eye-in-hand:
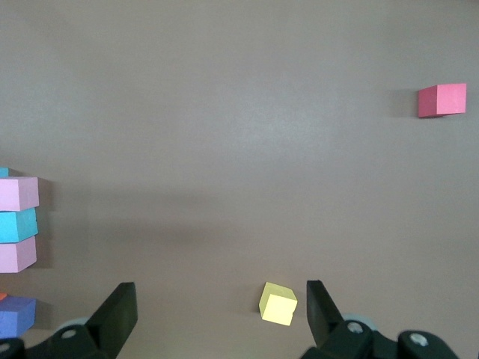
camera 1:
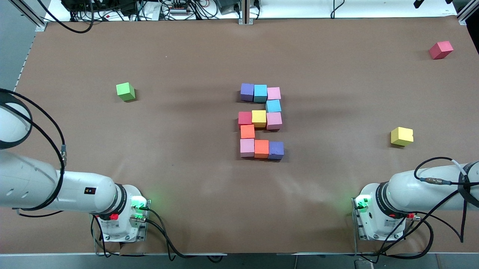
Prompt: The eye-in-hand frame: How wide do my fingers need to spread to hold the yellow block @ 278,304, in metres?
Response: 0.082 m

